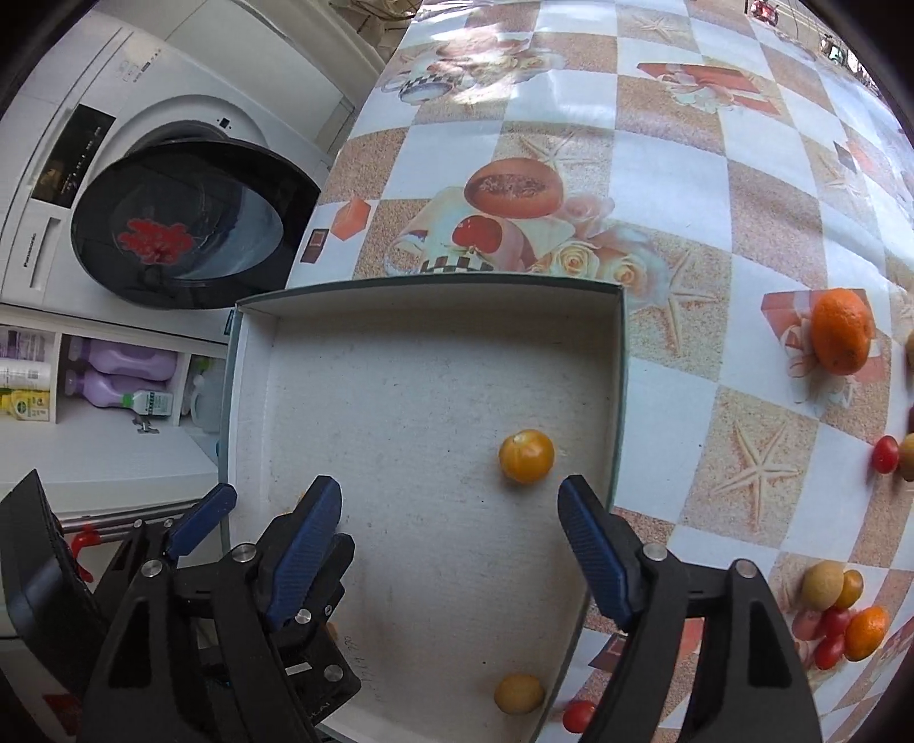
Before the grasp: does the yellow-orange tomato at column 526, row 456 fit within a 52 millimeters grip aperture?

Yep

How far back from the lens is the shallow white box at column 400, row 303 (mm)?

Its depth is about 165 millimeters.

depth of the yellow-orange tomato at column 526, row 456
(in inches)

Looks like 5.3 inches.

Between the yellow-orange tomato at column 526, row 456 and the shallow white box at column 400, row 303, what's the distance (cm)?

9.1 centimeters

